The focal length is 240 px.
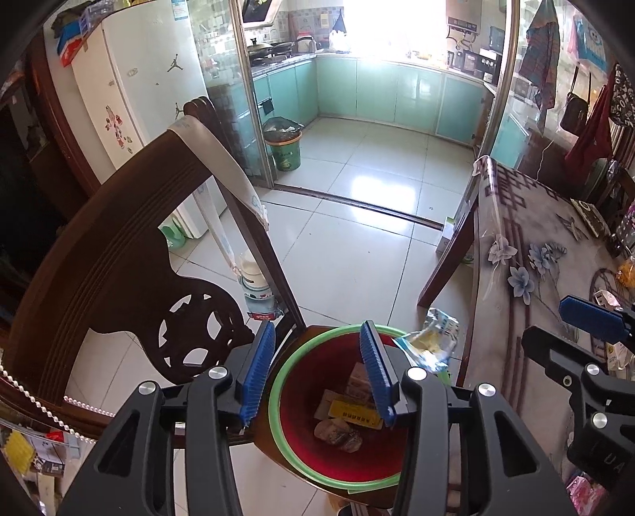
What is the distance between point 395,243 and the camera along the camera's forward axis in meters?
1.265

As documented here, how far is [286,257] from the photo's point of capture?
4.167 ft

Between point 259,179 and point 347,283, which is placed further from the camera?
point 259,179

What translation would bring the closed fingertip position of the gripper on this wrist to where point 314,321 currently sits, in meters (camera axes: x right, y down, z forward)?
(-0.018, 0.203, 0.923)

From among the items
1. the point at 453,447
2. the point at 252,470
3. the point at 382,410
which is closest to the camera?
the point at 382,410

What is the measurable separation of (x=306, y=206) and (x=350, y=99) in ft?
5.052

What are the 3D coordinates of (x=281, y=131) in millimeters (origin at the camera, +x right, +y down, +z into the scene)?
(-254, -952, 1511)

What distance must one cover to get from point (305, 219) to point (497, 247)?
1.182 m

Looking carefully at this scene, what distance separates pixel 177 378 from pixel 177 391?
0.276m

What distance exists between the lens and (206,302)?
31.9cm

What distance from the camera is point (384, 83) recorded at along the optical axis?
5.858ft

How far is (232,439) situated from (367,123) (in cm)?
267.9

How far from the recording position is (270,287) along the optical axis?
0.485 m

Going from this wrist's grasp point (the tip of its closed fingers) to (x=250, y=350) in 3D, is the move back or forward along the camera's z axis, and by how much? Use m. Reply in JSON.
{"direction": "back", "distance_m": 0.035}

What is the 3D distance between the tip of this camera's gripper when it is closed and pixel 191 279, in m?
0.230

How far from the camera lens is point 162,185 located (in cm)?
21.9

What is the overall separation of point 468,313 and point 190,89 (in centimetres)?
177.5

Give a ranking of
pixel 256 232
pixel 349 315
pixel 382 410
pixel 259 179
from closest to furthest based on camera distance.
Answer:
pixel 382 410 → pixel 256 232 → pixel 349 315 → pixel 259 179

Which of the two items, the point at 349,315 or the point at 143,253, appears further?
the point at 349,315

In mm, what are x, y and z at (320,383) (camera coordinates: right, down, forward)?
(5, 224, 434)

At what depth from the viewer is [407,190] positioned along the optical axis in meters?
1.521

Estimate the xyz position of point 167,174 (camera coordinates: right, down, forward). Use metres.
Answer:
(-0.168, -0.103, 0.220)

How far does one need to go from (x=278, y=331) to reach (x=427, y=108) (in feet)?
7.808

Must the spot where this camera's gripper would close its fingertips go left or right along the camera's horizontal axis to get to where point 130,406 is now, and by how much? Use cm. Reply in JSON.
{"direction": "left", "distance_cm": 6.1}

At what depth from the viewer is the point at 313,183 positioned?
161.2 centimetres

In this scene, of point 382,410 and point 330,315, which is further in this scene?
point 330,315

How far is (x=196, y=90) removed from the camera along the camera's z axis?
0.910 metres
